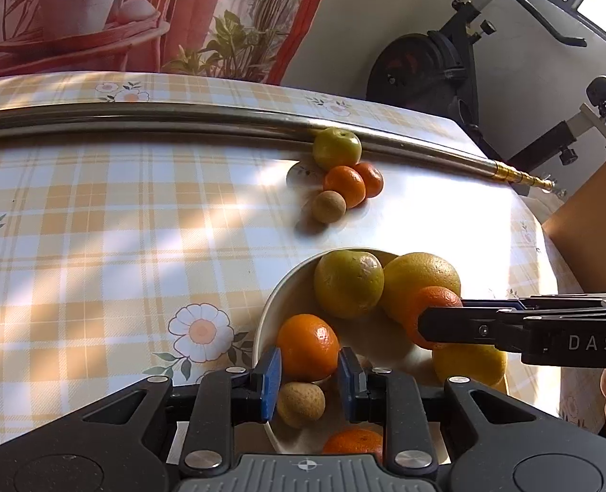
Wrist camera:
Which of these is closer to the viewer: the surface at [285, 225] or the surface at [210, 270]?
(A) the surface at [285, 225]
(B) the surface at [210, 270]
(B)
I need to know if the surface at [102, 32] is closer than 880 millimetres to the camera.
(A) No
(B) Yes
(B)
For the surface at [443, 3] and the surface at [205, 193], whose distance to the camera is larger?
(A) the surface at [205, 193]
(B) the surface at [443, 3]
(B)
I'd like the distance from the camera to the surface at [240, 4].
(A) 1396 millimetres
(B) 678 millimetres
(B)
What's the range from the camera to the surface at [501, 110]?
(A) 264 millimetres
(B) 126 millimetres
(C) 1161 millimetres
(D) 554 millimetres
(C)
